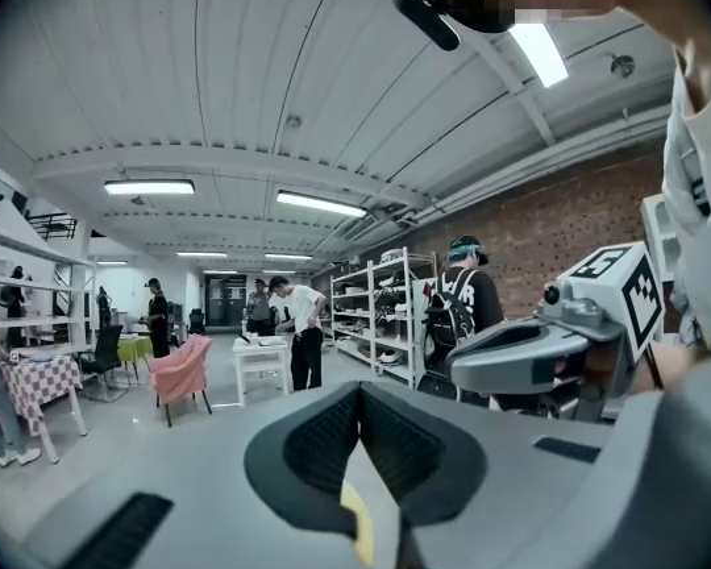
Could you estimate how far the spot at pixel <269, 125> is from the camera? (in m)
~1.497 m
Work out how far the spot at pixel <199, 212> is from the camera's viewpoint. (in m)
~2.944 m
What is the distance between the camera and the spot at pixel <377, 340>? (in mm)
~3333 mm
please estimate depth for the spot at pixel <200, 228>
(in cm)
~347.9 cm
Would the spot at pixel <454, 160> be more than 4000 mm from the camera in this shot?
No
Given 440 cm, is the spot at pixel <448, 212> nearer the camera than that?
Yes
